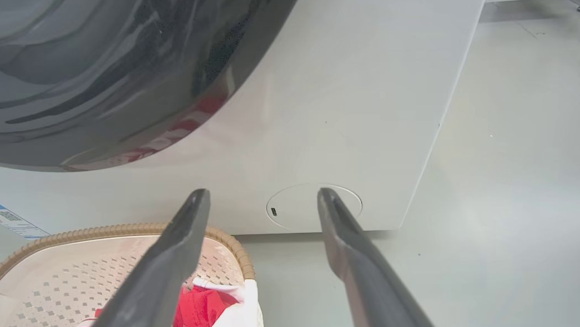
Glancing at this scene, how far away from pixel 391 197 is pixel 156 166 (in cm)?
23.2

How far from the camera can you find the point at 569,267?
29.4 centimetres

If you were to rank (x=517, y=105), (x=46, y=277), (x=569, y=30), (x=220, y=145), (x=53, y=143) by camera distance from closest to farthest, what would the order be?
(x=53, y=143) → (x=220, y=145) → (x=46, y=277) → (x=517, y=105) → (x=569, y=30)

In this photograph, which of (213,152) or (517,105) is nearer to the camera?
(213,152)

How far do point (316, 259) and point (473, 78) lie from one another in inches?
19.09

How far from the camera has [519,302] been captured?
10.89 inches

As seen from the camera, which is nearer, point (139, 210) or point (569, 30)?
point (139, 210)

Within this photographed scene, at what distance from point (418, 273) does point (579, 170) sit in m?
0.28

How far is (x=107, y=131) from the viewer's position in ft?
0.57

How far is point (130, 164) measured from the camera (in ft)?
0.81

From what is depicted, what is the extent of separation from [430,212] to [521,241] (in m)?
0.10

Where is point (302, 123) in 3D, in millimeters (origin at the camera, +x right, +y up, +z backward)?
(9, 30, -215)

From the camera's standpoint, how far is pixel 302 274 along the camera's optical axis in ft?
1.08

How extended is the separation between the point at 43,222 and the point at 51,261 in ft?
0.30

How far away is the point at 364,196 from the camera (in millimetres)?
284

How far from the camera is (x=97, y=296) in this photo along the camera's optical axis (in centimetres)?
30.7

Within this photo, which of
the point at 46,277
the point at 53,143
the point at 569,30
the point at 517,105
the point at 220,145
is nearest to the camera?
the point at 53,143

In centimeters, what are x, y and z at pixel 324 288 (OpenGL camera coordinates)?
(4.2, -14.9, -31.4)

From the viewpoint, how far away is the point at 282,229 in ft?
1.10

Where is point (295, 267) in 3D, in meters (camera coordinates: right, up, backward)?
(0.007, -0.131, -0.336)

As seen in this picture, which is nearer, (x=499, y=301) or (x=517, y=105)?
(x=499, y=301)

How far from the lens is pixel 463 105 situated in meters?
0.51

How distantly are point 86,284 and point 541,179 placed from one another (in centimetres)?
60.0
